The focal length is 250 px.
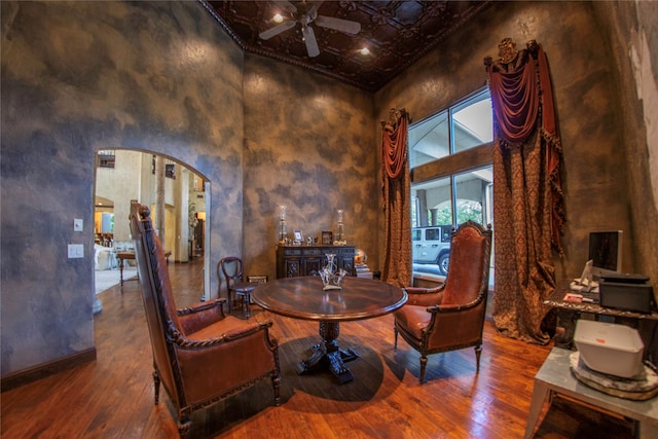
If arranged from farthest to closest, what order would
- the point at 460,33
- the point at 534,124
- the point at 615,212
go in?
the point at 460,33, the point at 534,124, the point at 615,212

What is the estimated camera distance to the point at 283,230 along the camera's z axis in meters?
4.91

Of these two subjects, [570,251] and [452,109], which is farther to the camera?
[452,109]

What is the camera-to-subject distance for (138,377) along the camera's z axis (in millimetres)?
2258

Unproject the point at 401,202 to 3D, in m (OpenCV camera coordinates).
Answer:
(1.51, -0.36, 5.23)

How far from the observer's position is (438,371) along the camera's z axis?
2350mm

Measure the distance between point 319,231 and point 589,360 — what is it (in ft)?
14.3

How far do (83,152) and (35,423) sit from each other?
2323mm

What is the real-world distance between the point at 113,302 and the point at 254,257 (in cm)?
271

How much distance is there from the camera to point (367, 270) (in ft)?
17.4

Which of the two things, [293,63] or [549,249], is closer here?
[549,249]

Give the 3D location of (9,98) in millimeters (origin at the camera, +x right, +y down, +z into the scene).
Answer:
(-2803, -1065, 2203)

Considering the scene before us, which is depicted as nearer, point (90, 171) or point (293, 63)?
point (90, 171)

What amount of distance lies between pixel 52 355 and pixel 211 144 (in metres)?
3.09

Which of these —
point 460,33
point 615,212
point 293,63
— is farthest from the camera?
point 293,63

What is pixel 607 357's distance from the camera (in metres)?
1.33

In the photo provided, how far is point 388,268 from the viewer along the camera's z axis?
18.0ft

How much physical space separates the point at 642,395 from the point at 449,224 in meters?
3.60

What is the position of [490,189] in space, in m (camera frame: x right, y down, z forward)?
(2.53, -0.47, 3.93)

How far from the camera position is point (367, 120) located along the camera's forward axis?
6145mm

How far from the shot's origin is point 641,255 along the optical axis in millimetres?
2270

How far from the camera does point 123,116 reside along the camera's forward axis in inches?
115

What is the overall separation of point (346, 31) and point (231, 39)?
2452 mm
